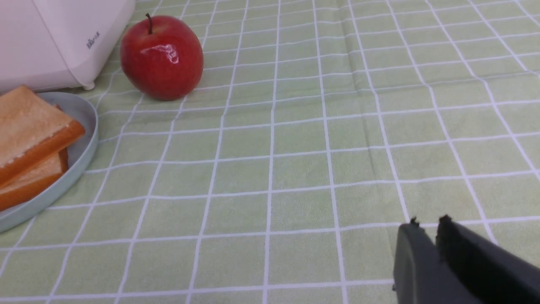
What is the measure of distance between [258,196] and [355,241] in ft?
0.27

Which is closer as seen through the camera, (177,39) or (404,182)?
(404,182)

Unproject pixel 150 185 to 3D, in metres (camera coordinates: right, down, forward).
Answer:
(-0.106, 0.022, 0.319)

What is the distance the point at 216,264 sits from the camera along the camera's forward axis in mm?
256

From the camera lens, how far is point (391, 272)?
0.767 ft

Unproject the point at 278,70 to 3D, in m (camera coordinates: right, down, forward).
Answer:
(0.000, -0.099, 0.425)

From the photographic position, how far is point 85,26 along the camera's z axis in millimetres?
414

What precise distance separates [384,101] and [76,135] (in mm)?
282

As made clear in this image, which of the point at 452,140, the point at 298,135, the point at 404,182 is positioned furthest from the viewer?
the point at 298,135

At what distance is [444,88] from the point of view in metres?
0.36

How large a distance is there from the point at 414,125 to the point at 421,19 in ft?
0.66

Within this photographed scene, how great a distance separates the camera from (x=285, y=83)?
0.40 metres

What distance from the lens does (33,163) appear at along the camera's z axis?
0.32 meters

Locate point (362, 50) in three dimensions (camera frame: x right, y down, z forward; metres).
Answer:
(0.094, -0.122, 0.431)

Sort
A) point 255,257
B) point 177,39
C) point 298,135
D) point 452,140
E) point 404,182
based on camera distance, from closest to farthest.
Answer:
point 255,257
point 404,182
point 452,140
point 298,135
point 177,39

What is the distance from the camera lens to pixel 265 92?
15.64 inches

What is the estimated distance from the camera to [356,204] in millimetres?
275

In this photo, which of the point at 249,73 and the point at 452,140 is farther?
the point at 249,73

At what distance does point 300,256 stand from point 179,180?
0.13 m

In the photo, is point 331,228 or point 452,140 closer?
point 331,228

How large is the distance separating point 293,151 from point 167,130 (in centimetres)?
13.0

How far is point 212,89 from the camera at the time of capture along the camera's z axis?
1.365 ft

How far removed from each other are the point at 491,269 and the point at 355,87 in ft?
1.02
